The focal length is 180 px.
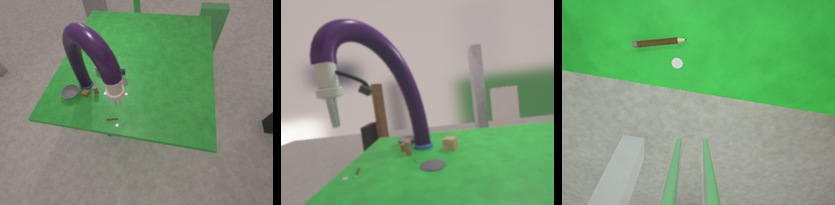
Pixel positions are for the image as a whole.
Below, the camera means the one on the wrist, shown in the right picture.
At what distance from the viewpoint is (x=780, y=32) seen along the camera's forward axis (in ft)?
0.90

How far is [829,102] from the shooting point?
1.129 ft

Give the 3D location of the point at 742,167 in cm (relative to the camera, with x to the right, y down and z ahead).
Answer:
(42.6, 62.2, 179.7)

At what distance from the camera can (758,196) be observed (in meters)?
2.09

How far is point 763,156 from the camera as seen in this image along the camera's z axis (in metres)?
1.70

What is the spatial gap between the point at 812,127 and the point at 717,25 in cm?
151.7

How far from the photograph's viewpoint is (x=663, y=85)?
0.34 meters

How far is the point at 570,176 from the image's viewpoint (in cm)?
200.6

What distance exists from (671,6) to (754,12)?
12.1 cm

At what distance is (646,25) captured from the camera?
27.4 centimetres

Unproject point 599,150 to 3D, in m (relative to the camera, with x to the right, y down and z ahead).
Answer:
(-0.948, 0.453, 1.732)

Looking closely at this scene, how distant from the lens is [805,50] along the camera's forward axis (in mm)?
290

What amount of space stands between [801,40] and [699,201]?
229.6 centimetres

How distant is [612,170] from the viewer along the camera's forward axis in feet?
4.32

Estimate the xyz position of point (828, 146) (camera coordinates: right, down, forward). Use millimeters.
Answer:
(1100, 367, 1591)
